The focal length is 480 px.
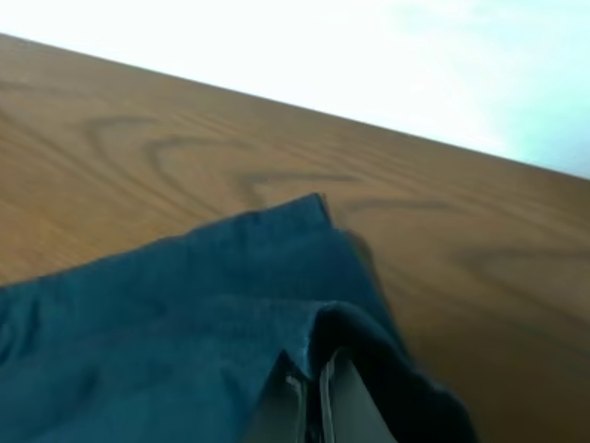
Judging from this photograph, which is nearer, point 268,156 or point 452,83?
point 452,83

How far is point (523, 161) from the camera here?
375 mm

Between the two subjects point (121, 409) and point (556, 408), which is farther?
point (121, 409)

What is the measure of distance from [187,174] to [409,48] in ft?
0.723

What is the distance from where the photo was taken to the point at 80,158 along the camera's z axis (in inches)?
18.90

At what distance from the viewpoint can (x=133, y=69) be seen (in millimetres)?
557

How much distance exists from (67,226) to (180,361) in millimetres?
187

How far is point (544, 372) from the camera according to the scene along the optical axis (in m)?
0.290

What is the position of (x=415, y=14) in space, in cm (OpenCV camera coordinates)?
(8.2, -14.2, 32.2)

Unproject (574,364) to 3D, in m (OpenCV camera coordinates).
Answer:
(0.171, 0.088, 0.289)

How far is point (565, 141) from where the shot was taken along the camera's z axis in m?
0.340

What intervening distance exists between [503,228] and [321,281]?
0.140m

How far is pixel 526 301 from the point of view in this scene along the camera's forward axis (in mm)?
318

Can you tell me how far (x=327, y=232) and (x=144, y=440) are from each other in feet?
0.613

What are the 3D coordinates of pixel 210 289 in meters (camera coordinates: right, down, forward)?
(-0.062, 0.050, 0.361)

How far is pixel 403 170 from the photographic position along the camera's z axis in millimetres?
400

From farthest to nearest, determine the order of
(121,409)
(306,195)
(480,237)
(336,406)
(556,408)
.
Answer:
(306,195) → (480,237) → (121,409) → (556,408) → (336,406)

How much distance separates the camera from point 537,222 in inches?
13.72

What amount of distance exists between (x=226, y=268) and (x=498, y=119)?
23.4cm

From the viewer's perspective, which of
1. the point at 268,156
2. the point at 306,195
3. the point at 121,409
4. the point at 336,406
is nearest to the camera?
the point at 336,406

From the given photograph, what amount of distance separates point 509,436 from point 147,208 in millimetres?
323

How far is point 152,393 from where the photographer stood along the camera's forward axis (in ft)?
1.019
